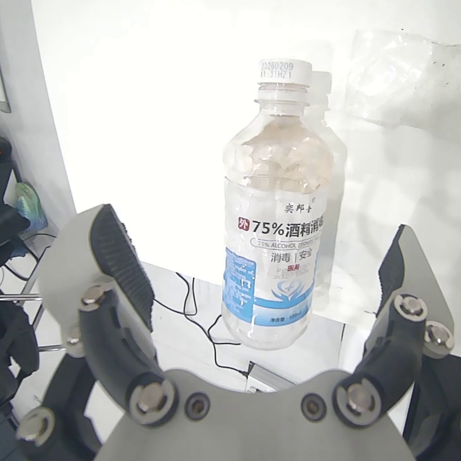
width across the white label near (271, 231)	56 mm
